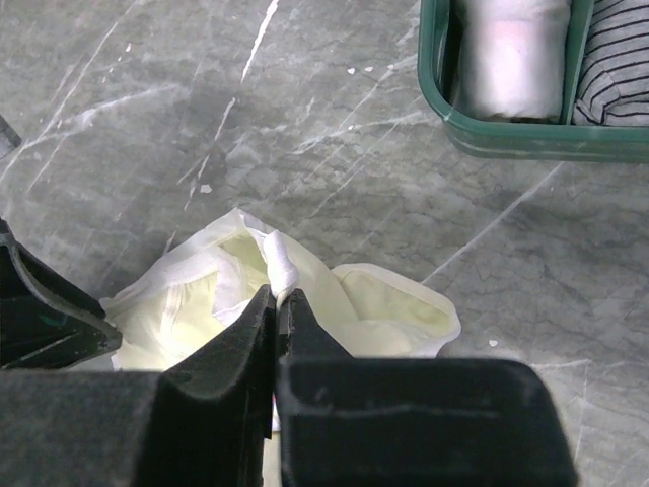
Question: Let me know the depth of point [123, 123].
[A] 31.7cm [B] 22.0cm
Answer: [A] 31.7cm

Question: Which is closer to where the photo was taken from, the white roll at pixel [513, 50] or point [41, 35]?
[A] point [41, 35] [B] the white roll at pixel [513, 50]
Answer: [B] the white roll at pixel [513, 50]

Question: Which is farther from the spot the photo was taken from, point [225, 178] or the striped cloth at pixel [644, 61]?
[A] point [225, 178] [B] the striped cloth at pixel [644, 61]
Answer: [A] point [225, 178]

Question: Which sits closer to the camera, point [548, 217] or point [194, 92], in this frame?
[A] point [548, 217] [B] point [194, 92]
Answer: [A] point [548, 217]

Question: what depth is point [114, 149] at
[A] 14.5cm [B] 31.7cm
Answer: [B] 31.7cm

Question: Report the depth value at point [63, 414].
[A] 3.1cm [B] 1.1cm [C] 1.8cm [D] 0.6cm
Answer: [A] 3.1cm

